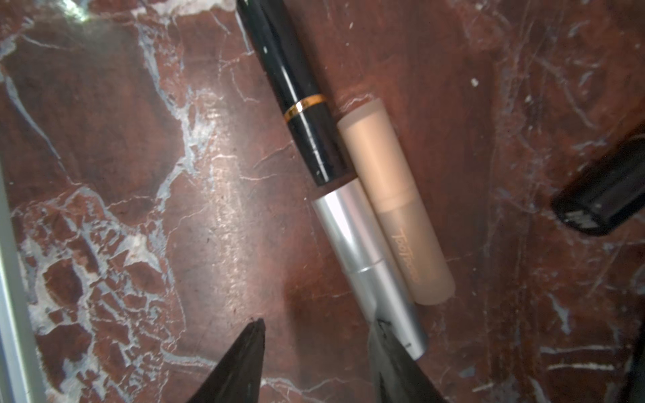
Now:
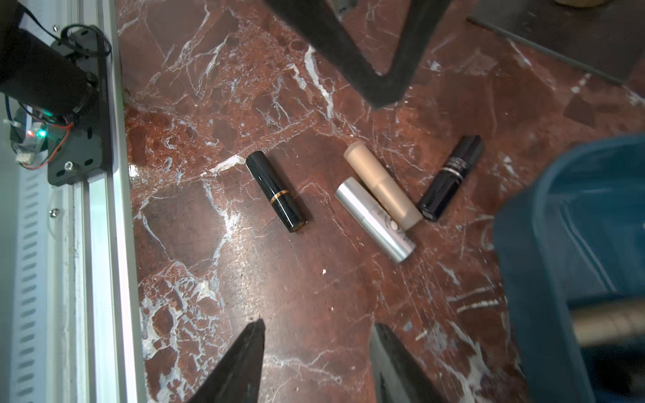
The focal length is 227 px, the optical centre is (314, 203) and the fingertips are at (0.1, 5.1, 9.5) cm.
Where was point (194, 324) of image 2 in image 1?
[120, 299]
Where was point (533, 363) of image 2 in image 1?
out of view
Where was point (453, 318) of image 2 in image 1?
[537, 375]
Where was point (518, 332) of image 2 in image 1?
out of view
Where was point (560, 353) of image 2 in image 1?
out of view
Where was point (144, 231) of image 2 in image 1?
[13, 112]
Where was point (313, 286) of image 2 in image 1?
[333, 286]
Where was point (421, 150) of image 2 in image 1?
[605, 82]
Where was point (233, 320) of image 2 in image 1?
[188, 307]
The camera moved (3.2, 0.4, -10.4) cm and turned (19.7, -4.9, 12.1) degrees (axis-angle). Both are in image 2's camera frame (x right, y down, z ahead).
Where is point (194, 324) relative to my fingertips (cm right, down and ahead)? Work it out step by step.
Match in image 1: (120, 299)
Lens distortion: small
Without the rotation = (120, 299) rotated by (-19.7, 4.9, -12.1) degrees = (142, 449)
Parallax in y = 449 - 324 = 125 px
Pixels from centre = 449 - 203 = 246 px
Depth = (focal length * move down - pixels from centre * move ahead) / parallax = (227 * 0.4 - 246 * (-10.4)) / 125 = (90.8 - (-2558.4)) / 125 = 2649.2 / 125 = 21.2 cm
Right of the camera: about -11.3 cm
Down from the camera: about 10.6 cm
From the fingertips = (right, down, depth) - fingertips = (-11.3, 10.6, 21.2) - (0.1, 5.1, 9.5) = (-11.4, 5.5, 11.7) cm
If I closed now, would that point be between the fingertips? no
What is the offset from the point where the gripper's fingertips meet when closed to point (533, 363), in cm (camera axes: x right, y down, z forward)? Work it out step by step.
Match in image 1: out of view, so can't triangulate
Depth: about 14.6 cm
Right of the camera: about 14.1 cm
Down from the camera: about 9.6 cm
From the fingertips = (right, down, depth) - fingertips = (14.1, 9.6, 14.6) - (0.1, 5.1, 9.5) = (14.0, 4.5, 5.1) cm
If I closed now, would that point be between the fingertips? no
